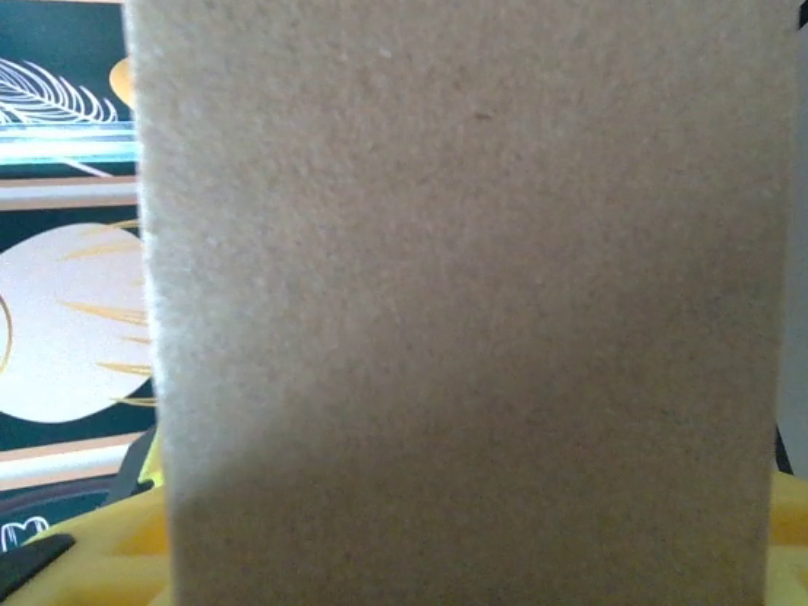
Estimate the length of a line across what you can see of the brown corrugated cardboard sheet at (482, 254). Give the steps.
Actual span ≈ 5.6 cm
Edge pixels: (149, 254), (782, 254)
Span in the image = 782 − 149 = 633 px
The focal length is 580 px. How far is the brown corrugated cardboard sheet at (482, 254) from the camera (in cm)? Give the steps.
Depth = focal length × actual span ÷ span in the image = 580 × 5.6 ÷ 633 = 5.1 cm
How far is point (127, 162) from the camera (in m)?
0.81
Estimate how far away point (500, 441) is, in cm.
5.3
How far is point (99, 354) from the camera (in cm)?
71.6
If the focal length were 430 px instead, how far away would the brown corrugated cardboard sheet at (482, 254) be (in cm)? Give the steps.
Depth = focal length × actual span ÷ span in the image = 430 × 5.6 ÷ 633 = 3.8 cm
